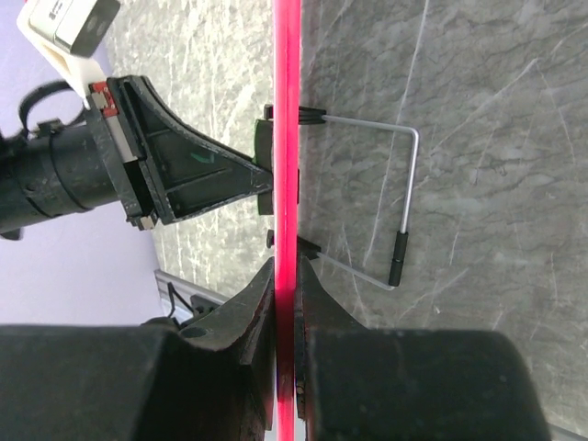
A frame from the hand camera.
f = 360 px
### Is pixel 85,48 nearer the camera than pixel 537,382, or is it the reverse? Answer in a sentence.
Pixel 85,48 is nearer the lens.

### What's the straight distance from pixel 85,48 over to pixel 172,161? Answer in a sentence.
That's roughly 0.085 m.

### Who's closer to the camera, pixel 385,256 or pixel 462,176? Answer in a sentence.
It's pixel 462,176.

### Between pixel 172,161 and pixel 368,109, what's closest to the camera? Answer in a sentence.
That's pixel 172,161.

